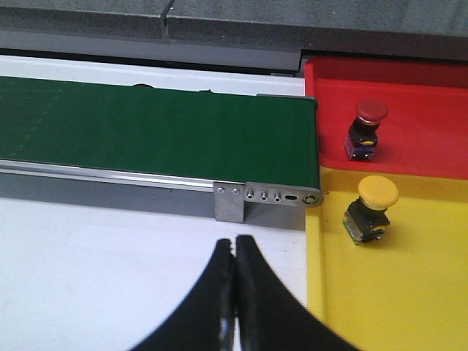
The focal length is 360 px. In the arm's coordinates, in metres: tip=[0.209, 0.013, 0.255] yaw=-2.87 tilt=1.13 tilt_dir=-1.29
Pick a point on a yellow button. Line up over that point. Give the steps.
Yellow button: at (373, 205)
Spot straight below the gripper: below the picture
Gap right in the picture: about 0.126 m
Gap up in the picture: about 0.157 m
Picture right, in the arm's axes = (cos(yaw), sin(yaw)) = (cos(-2.87), sin(-2.87)) = (-0.963, -0.268)
Picture up, in the arm's axes = (-sin(yaw), cos(yaw)) = (0.268, -0.963)
Move = gap right * picture right + gap up * picture up = 0.126 * (-0.963, -0.268) + 0.157 * (0.268, -0.963) = (-0.079, -0.185) m
Target = tip + move = (0.209, 0.013) + (-0.079, -0.185) = (0.130, -0.172) m
Distance to move = sqrt((-0.079)^2 + (-0.185)^2) = 0.201 m
Lined up already (within 0.02 m)? 0.201 >= 0.02, so no
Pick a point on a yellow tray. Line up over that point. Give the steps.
Yellow tray: at (395, 308)
Spot straight below the gripper: below the picture
Gap right in the picture: about 0.144 m
Gap up in the picture: about 0.088 m
Picture right, in the arm's axes = (cos(yaw), sin(yaw)) = (cos(-2.87), sin(-2.87)) = (-0.963, -0.268)
Picture up, in the arm's axes = (-sin(yaw), cos(yaw)) = (0.268, -0.963)
Move = gap right * picture right + gap up * picture up = 0.144 * (-0.963, -0.268) + 0.088 * (0.268, -0.963) = (-0.115, -0.123) m
Target = tip + move = (0.209, 0.013) + (-0.115, -0.123) = (0.094, -0.110) m
Distance to move = sqrt((-0.115)^2 + (-0.123)^2) = 0.168 m
Lined up already (within 0.02 m)? 0.168 >= 0.02, so no
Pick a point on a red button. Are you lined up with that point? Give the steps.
Red button: at (367, 129)
Spot straight below the gripper: below the picture
Gap right in the picture: about 0.156 m
Gap up in the picture: about 0.284 m
Picture right, in the arm's axes = (cos(yaw), sin(yaw)) = (cos(-2.87), sin(-2.87)) = (-0.963, -0.268)
Picture up, in the arm's axes = (-sin(yaw), cos(yaw)) = (0.268, -0.963)
Move = gap right * picture right + gap up * picture up = 0.156 * (-0.963, -0.268) + 0.284 * (0.268, -0.963) = (-0.074, -0.315) m
Target = tip + move = (0.209, 0.013) + (-0.074, -0.315) = (0.135, -0.302) m
Distance to move = sqrt((-0.074)^2 + (-0.315)^2) = 0.324 m
Lined up (within 0.02 m)? 0.324 >= 0.02, so no
